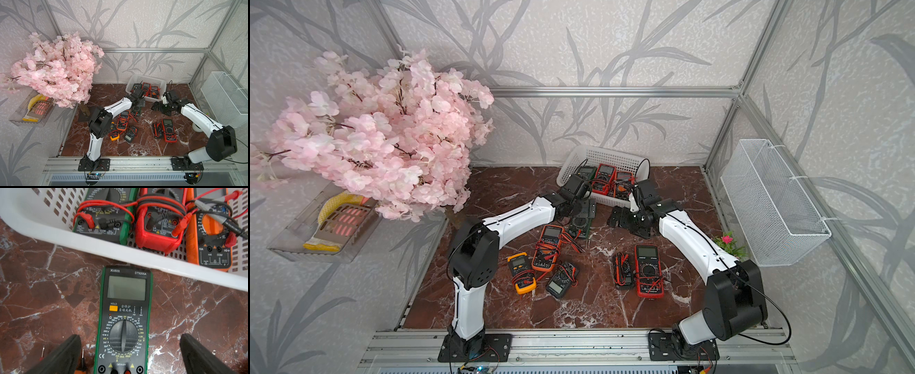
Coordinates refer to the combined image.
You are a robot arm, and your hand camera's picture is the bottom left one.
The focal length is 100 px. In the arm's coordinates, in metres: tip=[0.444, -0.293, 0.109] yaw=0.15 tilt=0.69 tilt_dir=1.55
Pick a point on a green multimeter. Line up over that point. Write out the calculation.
Green multimeter: at (124, 316)
Where the gripper would land: (124, 325)
Gap right in the image ≈ 0.000 m
Gap up in the image ≈ 0.011 m
Image right, in the arm's axes = (cos(yaw), sin(yaw)) = (cos(0.15), sin(0.15)) = (0.989, 0.149)
Image up, in the arm's axes = (-sin(yaw), cos(yaw)) = (-0.149, 0.989)
Move = gap right * image right + gap up * image up = 0.000 * (0.989, 0.149) + 0.011 * (-0.149, 0.989) = (-0.002, 0.011) m
Target = tip + move = (0.444, -0.293) + (-0.002, 0.011) = (0.442, -0.282) m
Distance to move = sqrt((-0.002)^2 + 0.011^2) = 0.011 m
Lined up to begin with (within 0.02 m)? 0.011 < 0.02, so yes
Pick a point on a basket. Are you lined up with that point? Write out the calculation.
Basket: at (94, 245)
Where the gripper would land: (124, 325)
Gap right in the image ≈ -0.034 m
Gap up in the image ≈ 0.078 m
Image right, in the arm's axes = (cos(yaw), sin(yaw)) = (cos(0.15), sin(0.15)) = (0.989, 0.149)
Image up, in the arm's axes = (-sin(yaw), cos(yaw)) = (-0.149, 0.989)
Move = gap right * image right + gap up * image up = -0.034 * (0.989, 0.149) + 0.078 * (-0.149, 0.989) = (-0.045, 0.072) m
Target = tip + move = (0.444, -0.293) + (-0.045, 0.072) = (0.399, -0.221) m
Distance to move = sqrt((-0.045)^2 + 0.072^2) = 0.085 m
Lined up (within 0.02 m)? 0.085 >= 0.02, so no
